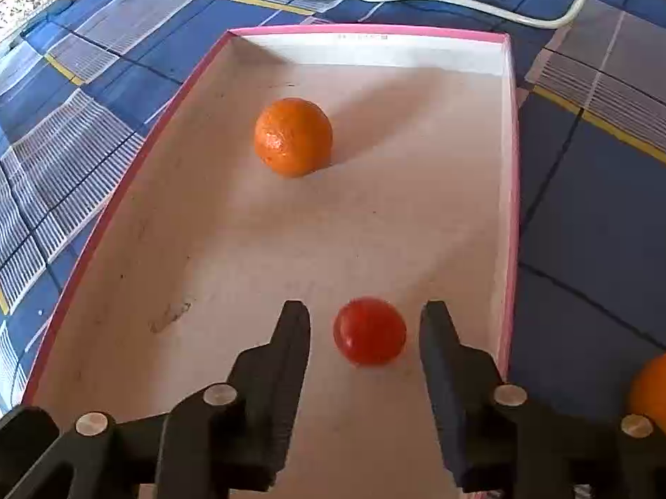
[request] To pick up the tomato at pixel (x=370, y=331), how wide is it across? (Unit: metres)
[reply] 0.026
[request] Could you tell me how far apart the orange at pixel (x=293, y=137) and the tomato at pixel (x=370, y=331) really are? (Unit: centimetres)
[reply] 9.5
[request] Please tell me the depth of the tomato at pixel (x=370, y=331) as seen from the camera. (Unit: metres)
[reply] 0.144
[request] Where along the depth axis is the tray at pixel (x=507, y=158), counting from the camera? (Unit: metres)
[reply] 0.182
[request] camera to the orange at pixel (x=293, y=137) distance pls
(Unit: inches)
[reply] 7.6
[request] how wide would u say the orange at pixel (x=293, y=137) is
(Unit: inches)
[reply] 1.5
